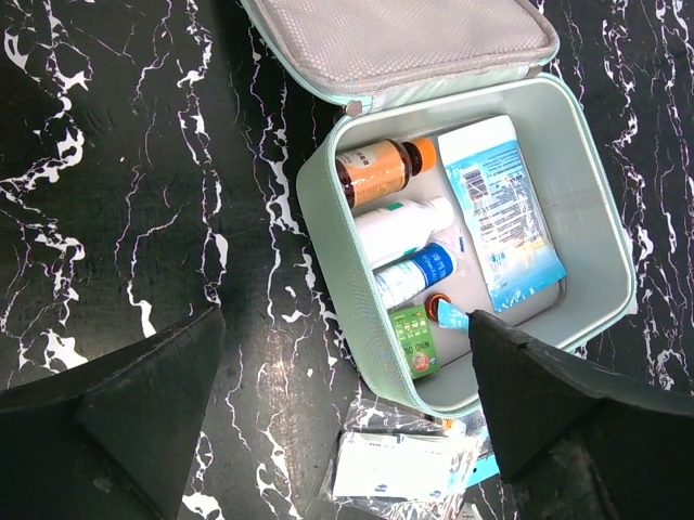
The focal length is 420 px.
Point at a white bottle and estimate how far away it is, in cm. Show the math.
Location: (396, 230)
Edges: (396, 201), (417, 249)
Size in the image = √((417 - 396)² + (249 - 201)²) = 52 px
Actual size ≈ 4.2 cm
Distance from the camera = focal length · actual size / size in the image = 420 · 4.2 / 52 = 33.9 cm
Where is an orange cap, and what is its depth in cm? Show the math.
Location: (427, 151)
Edges: (421, 138), (431, 168)
Size in the image = √((431 - 421)² + (168 - 138)²) = 32 px
Actual size ≈ 2.6 cm
Distance from the camera = focal length · actual size / size in the image = 420 · 2.6 / 32 = 34.1 cm
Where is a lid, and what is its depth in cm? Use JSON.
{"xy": [380, 54], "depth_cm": 30.2}
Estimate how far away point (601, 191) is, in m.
0.374
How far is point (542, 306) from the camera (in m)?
0.431
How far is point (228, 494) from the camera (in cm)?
31.4
